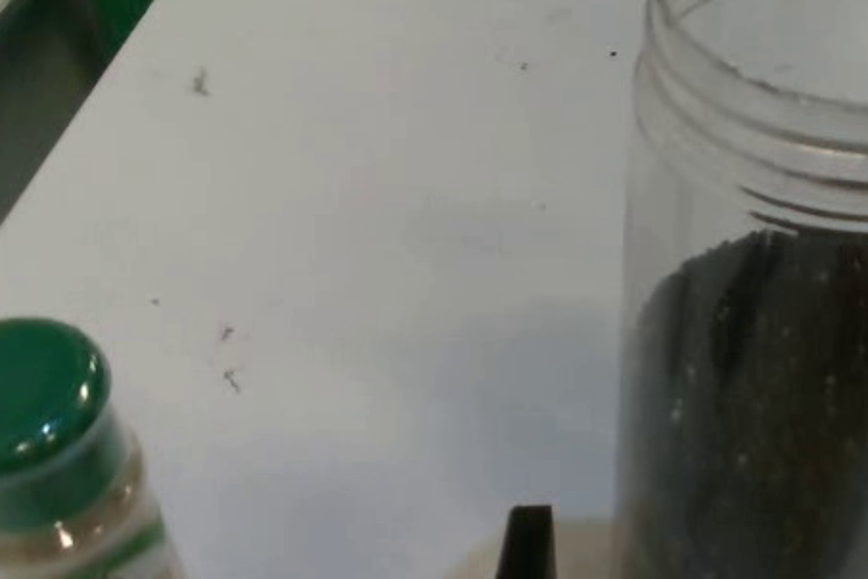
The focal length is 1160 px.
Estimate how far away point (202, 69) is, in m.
0.454
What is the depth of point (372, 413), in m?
0.340
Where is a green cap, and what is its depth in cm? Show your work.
Location: (50, 447)
Edges: (51, 321), (51, 522)
Size in the image = 522 - 321 = 201 px
Actual size ~ 3.8 cm
Distance from the camera = focal length * actual size / size in the image = 1160 * 3.8 / 201 = 21.9 cm
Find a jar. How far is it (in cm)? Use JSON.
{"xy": [77, 556], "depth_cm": 22.6}
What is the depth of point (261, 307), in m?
0.368
